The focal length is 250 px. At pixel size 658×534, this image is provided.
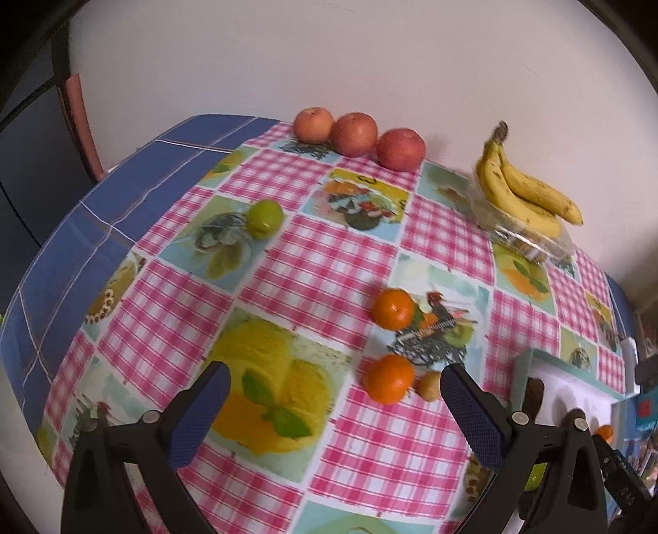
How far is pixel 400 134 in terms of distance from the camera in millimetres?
326

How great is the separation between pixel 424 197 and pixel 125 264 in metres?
0.415

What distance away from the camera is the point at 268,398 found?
0.600 ft

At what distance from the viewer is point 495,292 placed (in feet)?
0.828

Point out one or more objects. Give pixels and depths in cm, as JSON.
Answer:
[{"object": "pink checked tablecloth", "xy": [311, 266], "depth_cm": 25.2}]

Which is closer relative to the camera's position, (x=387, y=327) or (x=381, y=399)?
(x=381, y=399)

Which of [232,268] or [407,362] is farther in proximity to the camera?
[232,268]

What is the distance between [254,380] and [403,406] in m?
0.124

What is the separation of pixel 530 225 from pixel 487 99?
0.758 feet

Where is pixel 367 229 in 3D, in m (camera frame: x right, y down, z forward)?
(0.039, -0.069, 0.283)

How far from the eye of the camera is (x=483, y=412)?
0.067 m

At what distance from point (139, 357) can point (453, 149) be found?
1.805ft

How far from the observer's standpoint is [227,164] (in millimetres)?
334

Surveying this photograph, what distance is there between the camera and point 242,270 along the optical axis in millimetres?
241

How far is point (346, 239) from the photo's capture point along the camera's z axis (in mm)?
273

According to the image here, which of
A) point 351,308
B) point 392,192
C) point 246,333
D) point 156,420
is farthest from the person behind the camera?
point 392,192

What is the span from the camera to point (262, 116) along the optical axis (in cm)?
45.0

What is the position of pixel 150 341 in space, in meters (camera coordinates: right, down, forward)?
(-0.173, 0.050, 0.190)
